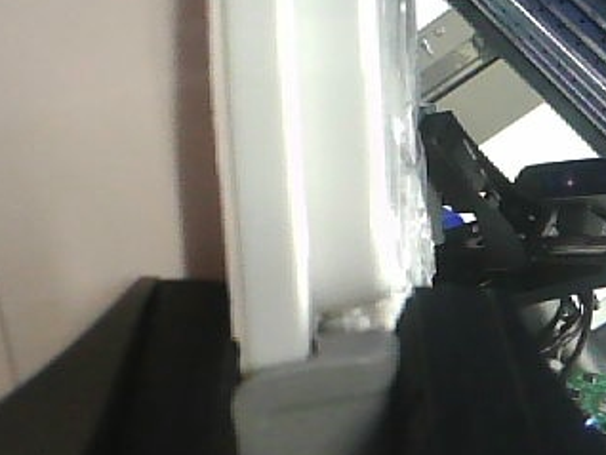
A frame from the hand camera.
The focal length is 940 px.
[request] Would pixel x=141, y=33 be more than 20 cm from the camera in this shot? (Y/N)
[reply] N
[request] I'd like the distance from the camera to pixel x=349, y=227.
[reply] around 10.1 cm
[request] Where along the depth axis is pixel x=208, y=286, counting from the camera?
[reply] around 10.7 cm
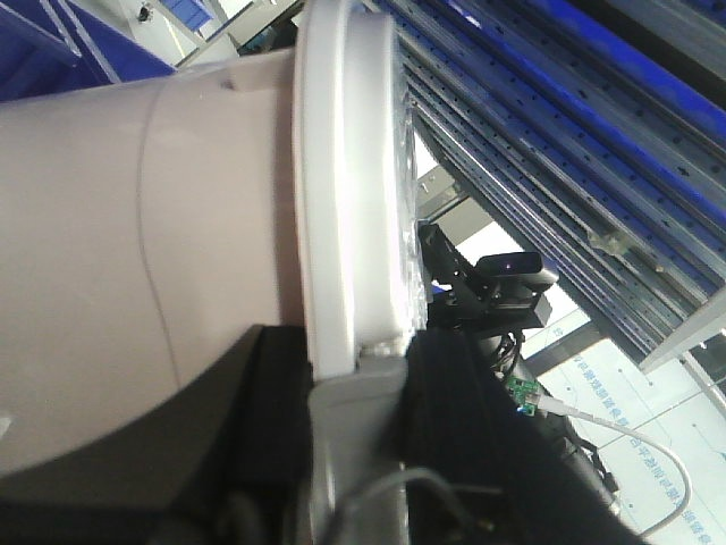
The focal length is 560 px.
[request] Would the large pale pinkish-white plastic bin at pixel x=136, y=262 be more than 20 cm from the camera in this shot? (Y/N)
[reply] N
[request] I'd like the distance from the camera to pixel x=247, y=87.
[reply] around 11.6 cm
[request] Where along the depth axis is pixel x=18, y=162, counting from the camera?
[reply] around 12.2 cm
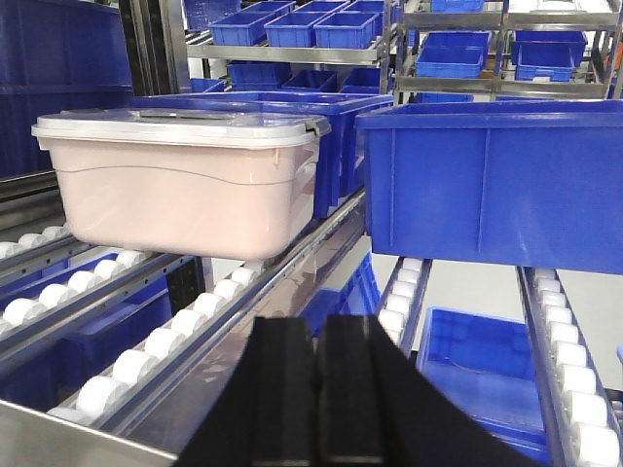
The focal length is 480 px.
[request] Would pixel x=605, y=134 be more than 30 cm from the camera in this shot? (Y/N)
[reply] Y
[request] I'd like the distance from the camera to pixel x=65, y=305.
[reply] around 47.1 cm
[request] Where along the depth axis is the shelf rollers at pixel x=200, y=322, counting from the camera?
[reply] around 43.4 cm
